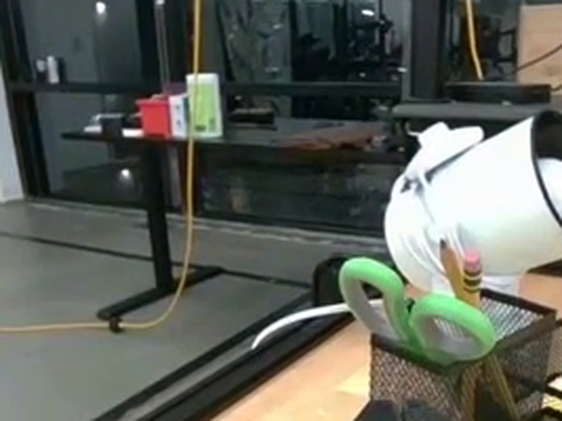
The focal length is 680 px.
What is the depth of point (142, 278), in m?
3.341
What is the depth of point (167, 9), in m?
3.727
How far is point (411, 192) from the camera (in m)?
0.529
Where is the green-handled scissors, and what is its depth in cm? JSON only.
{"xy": [438, 327], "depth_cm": 30.3}
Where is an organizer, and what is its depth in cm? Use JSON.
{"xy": [409, 377], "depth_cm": 34.0}
